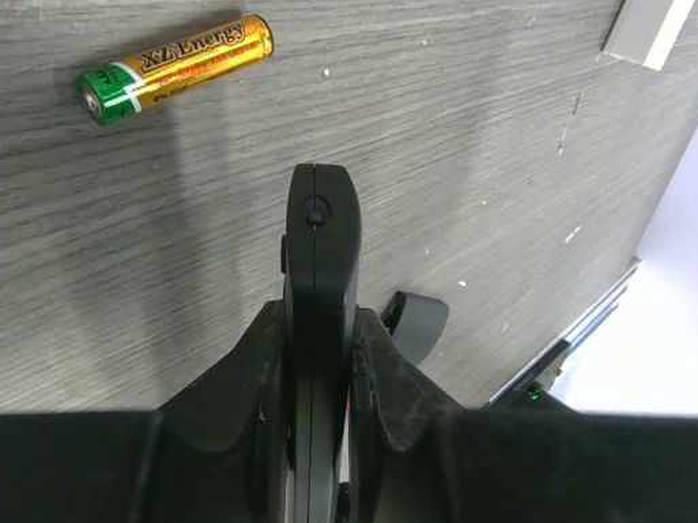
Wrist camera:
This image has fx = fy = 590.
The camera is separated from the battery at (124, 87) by 110mm.
